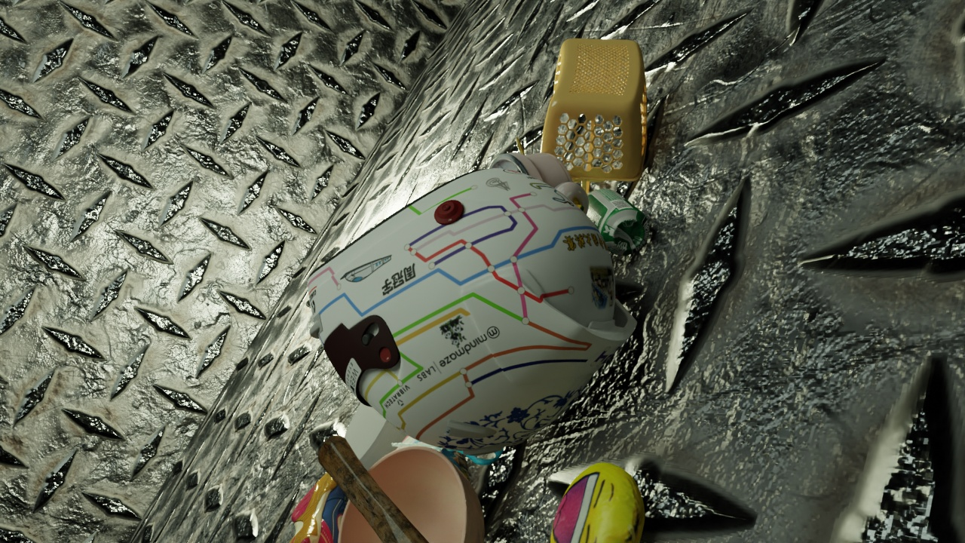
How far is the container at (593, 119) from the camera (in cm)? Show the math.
Edges: (593, 39), (593, 181)
Real span ≈ 17.8 cm
Span in pixels = 181 − 39 = 142 px
Focal length ≈ 690 px
Distance from the camera = focal length × real span ÷ span in pixels = 690 × 17.8 ÷ 142 = 86.5 cm
